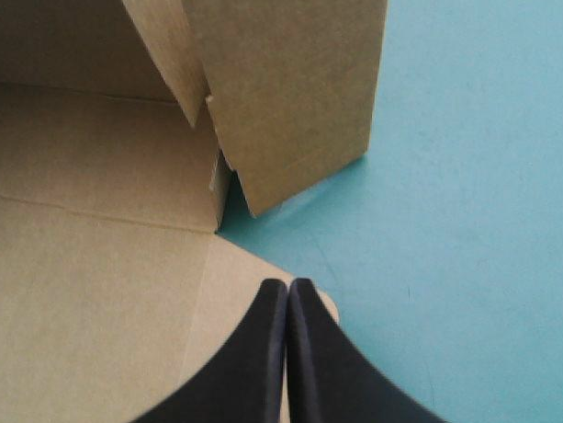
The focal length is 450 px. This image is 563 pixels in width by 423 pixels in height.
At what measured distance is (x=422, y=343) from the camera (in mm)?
305

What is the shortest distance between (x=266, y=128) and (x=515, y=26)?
251 millimetres

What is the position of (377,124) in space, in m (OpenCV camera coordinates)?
(0.075, -0.068, 0.351)

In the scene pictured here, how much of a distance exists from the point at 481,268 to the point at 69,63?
1.082 feet

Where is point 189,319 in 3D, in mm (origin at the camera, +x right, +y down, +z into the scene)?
(-65, 76, 325)

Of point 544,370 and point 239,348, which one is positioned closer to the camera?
point 239,348

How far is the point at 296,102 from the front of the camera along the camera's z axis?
0.235 metres

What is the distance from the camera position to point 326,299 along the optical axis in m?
0.318

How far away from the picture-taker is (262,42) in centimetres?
18.9

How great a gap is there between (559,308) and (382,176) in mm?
143

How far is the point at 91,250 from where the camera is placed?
346mm

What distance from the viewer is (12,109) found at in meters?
0.387

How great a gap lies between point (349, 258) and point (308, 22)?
179 millimetres

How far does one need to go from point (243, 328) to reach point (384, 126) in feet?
0.938

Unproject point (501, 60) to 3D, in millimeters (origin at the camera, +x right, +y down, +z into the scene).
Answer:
(171, -118, 353)

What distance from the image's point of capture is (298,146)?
273 millimetres

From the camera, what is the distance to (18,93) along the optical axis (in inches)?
15.36

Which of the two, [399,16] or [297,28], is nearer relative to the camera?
[297,28]

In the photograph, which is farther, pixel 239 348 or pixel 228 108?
pixel 228 108

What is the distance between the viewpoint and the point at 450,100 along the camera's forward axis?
0.349 meters

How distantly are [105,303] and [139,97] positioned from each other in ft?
0.547

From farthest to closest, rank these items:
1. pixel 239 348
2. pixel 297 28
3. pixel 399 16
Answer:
pixel 399 16
pixel 297 28
pixel 239 348

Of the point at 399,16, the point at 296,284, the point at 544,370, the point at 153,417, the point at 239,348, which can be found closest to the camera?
the point at 153,417
